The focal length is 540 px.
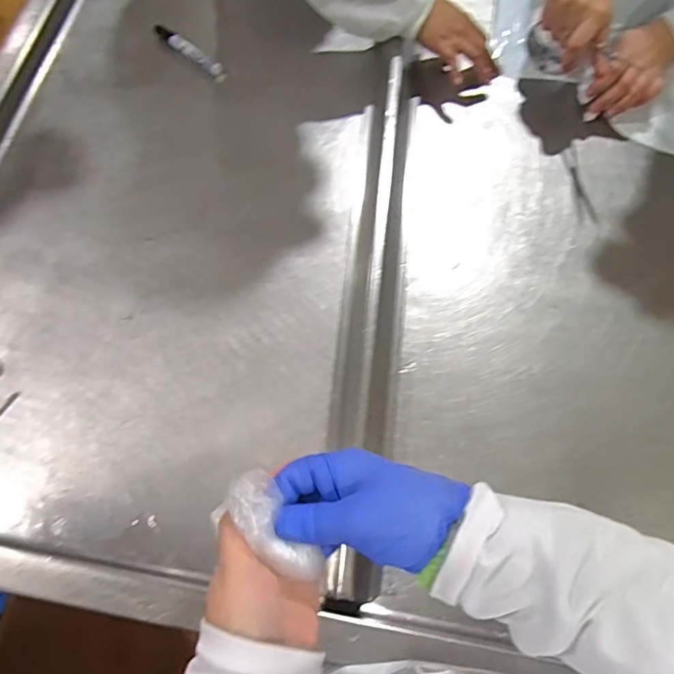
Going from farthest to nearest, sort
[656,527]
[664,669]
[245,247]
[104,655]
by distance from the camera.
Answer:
[104,655]
[245,247]
[656,527]
[664,669]

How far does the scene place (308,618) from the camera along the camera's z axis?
32.9 centimetres

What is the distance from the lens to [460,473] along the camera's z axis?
568mm

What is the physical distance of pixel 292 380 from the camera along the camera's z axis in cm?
61.4

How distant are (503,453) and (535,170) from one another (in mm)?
381

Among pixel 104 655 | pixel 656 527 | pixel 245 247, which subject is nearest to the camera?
pixel 656 527

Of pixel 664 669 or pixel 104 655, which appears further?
pixel 104 655

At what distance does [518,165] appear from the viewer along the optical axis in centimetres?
72.1

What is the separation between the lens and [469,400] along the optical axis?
0.598m

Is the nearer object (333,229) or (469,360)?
(469,360)

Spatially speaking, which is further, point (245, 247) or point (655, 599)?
point (245, 247)

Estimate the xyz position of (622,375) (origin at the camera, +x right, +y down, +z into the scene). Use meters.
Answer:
(0.316, 0.043, 0.598)

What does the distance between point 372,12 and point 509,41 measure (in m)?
0.222

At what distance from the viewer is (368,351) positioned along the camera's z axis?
1.830 ft

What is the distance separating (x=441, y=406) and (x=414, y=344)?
0.258 ft

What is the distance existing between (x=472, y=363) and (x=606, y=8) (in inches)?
17.90

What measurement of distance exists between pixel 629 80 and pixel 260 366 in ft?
1.931

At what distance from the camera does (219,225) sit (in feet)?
2.241

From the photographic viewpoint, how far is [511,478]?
1.868ft

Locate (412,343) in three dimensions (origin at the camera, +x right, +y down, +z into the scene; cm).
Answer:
(8.7, 0.7, 62.3)

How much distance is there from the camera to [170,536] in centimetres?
54.7

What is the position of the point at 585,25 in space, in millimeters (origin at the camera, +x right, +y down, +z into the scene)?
(295, -370, 642)

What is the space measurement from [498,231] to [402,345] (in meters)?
0.198
